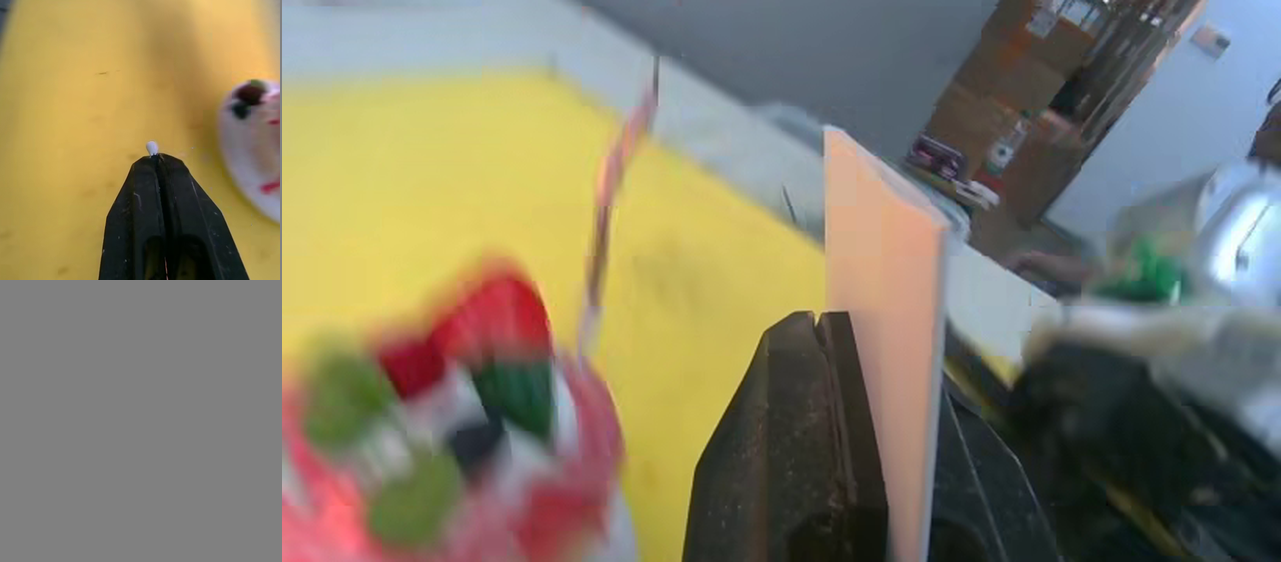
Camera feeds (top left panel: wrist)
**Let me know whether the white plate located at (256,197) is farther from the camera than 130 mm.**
yes

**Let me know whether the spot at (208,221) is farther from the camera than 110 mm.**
no

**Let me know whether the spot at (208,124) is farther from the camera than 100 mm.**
yes

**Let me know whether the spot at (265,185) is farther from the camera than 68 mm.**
yes

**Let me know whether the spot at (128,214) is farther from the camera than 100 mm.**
no

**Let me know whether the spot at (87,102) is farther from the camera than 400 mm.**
no

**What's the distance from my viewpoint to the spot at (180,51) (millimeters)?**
roughly 213 mm

